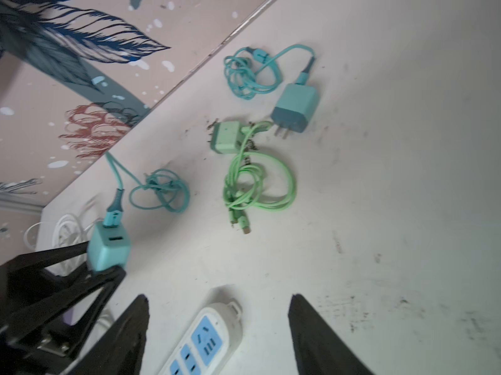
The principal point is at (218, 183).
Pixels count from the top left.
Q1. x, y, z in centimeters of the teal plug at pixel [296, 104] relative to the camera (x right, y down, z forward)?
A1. (9.1, -8.8, 24.9)

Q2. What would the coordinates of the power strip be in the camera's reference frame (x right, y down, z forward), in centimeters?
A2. (-1.2, 16.6, 23.5)

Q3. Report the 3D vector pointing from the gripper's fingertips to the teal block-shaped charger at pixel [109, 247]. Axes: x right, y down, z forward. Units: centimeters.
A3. (-9.6, 0.2, 9.0)

